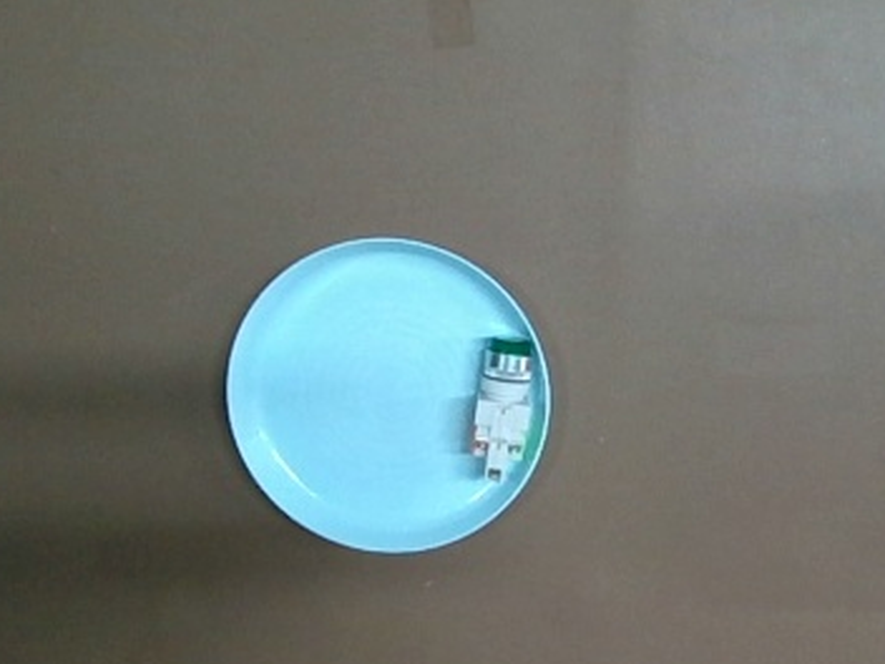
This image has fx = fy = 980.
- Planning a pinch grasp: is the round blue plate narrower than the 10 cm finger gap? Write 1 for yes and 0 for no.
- 0
